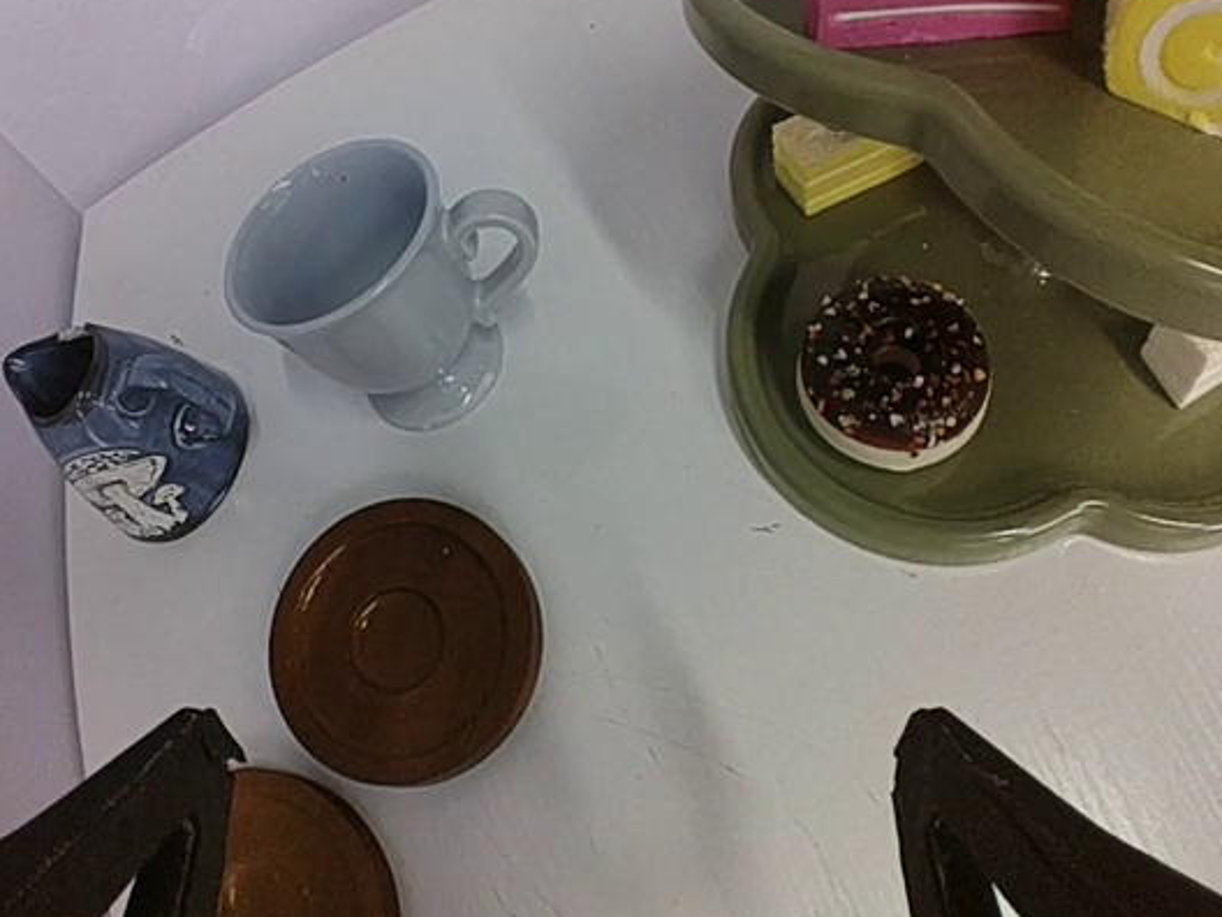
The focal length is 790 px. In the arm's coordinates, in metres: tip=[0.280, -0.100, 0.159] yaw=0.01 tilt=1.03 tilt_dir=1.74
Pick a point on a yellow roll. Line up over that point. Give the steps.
Yellow roll: pixel (1220, 38)
Where the gripper would land: (701, 791)
Gap right in the image ≈ 0.150 m
Gap up in the image ≈ 0.120 m
Image right, in the arm's axes = (cos(yaw), sin(yaw)) = (cos(0.01), sin(0.01)) = (1.000, 0.010)
Image up, in the arm's axes = (-sin(yaw), cos(yaw)) = (-0.010, 1.000)
Move = gap right × image right + gap up × image up = 0.150 × (1.000, 0.010) + 0.120 × (-0.010, 1.000) = (0.149, 0.121) m
Goal = tip + move = (0.280, -0.100) + (0.149, 0.121) = (0.429, 0.021) m
Distance to move = √(0.149² + 0.121²) = 0.192 m
Already lined up (within 0.02 m)? 0.192 ≥ 0.02, so no
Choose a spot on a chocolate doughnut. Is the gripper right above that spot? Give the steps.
Chocolate doughnut: pixel (896, 367)
Where the gripper would land: (701, 791)
Gap right in the image ≈ 0.078 m
Gap up in the image ≈ 0.123 m
Image right, in the arm's axes = (cos(yaw), sin(yaw)) = (cos(0.01), sin(0.01)) = (1.000, 0.010)
Image up, in the arm's axes = (-sin(yaw), cos(yaw)) = (-0.010, 1.000)
Move = gap right × image right + gap up × image up = 0.078 × (1.000, 0.010) + 0.123 × (-0.010, 1.000) = (0.077, 0.124) m
Goal = tip + move = (0.280, -0.100) + (0.077, 0.124) = (0.357, 0.024) m
Distance to move = √(0.077² + 0.124²) = 0.146 m
Lined up (within 0.02 m)? 0.146 ≥ 0.02, so no
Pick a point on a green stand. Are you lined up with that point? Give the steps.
Green stand: pixel (961, 524)
Where the gripper would land: (701, 791)
Gap right in the image ≈ 0.093 m
Gap up in the image ≈ 0.074 m
Image right, in the arm's axes = (cos(yaw), sin(yaw)) = (cos(0.01), sin(0.01)) = (1.000, 0.010)
Image up, in the arm's axes = (-sin(yaw), cos(yaw)) = (-0.010, 1.000)
Move = gap right × image right + gap up × image up = 0.093 × (1.000, 0.010) + 0.074 × (-0.010, 1.000) = (0.092, 0.075) m
Goal = tip + move = (0.280, -0.100) + (0.092, 0.075) = (0.372, -0.025) m
Distance to move = √(0.092² + 0.075²) = 0.119 m
Lined up (within 0.02 m)? 0.119 ≥ 0.02, so no
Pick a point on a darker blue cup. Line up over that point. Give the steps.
Darker blue cup: pixel (128, 431)
Where the gripper would land: (701, 791)
Gap right in the image ≈ -0.218 m
Gap up in the image ≈ 0.129 m
Image right, in the arm's axes = (cos(yaw), sin(yaw)) = (cos(0.01), sin(0.01)) = (1.000, 0.010)
Image up, in the arm's axes = (-sin(yaw), cos(yaw)) = (-0.010, 1.000)
Move = gap right × image right + gap up × image up = -0.218 × (1.000, 0.010) + 0.129 × (-0.010, 1.000) = (-0.219, 0.127) m
Goal = tip + move = (0.280, -0.100) + (-0.219, 0.127) = (0.061, 0.027) m
Distance to move = √((-0.219)² + 0.127²) = 0.253 m
Already lined up (within 0.02 m)? 0.253 ≥ 0.02, so no
